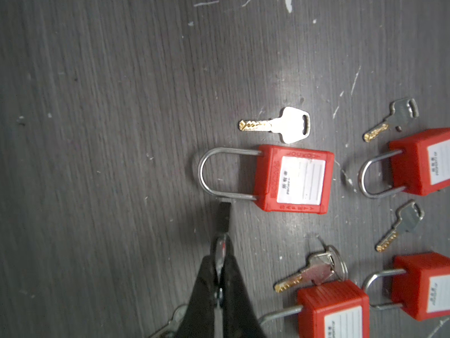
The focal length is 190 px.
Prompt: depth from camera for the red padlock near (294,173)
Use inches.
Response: 4.7 in.

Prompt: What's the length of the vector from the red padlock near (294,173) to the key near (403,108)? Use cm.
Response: 11.6 cm.

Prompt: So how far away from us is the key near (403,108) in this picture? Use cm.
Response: 15.4 cm.

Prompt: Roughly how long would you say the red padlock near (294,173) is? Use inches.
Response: 3.4 in.

